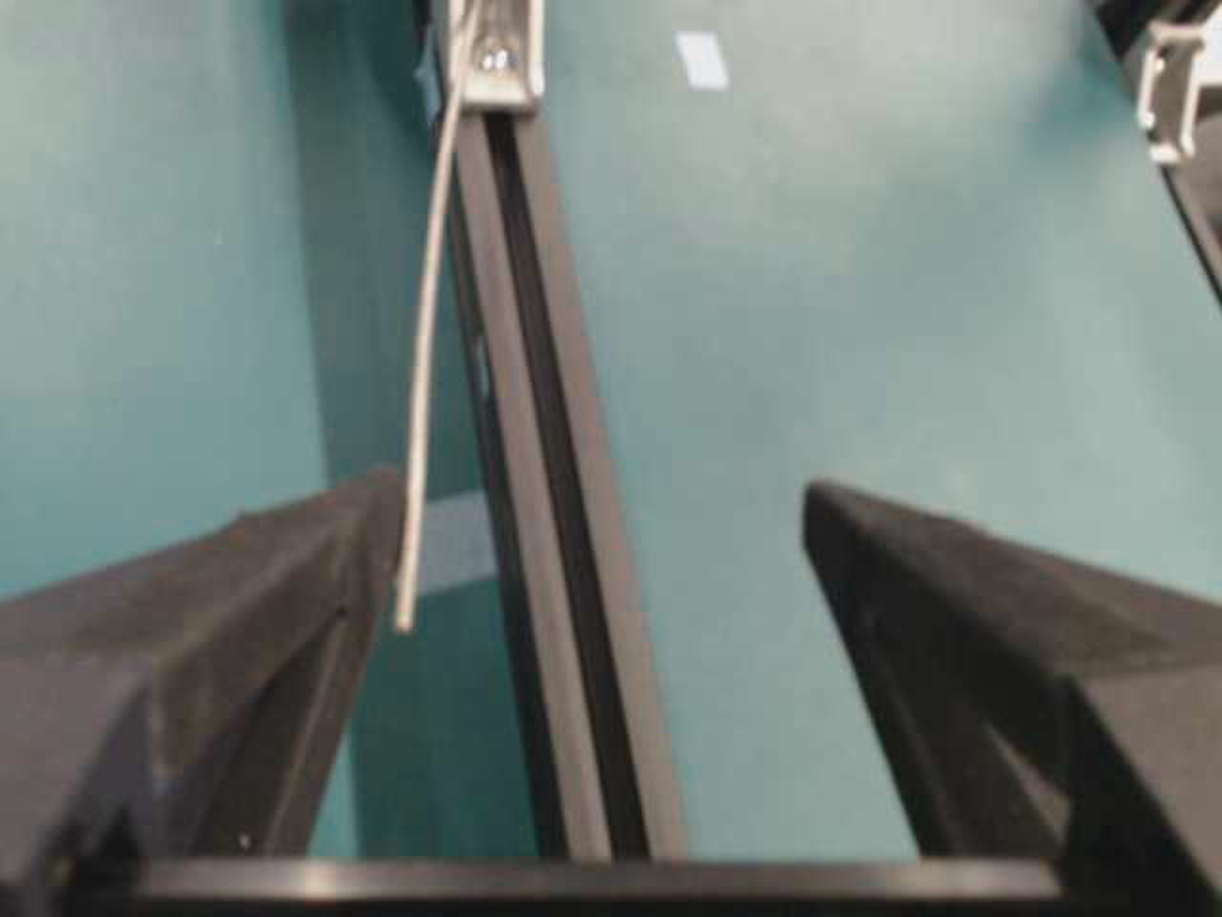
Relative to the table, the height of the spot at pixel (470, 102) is 4 centimetres.
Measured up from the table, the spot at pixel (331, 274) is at 0 centimetres.
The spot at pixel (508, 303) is 4 centimetres above the table.
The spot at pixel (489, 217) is 4 centimetres above the table.
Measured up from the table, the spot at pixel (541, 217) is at 4 centimetres.
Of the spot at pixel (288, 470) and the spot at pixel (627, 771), the spot at pixel (288, 470) is lower.
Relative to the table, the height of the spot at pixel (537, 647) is 3 centimetres.
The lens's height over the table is 22 centimetres.
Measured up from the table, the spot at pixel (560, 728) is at 3 centimetres.
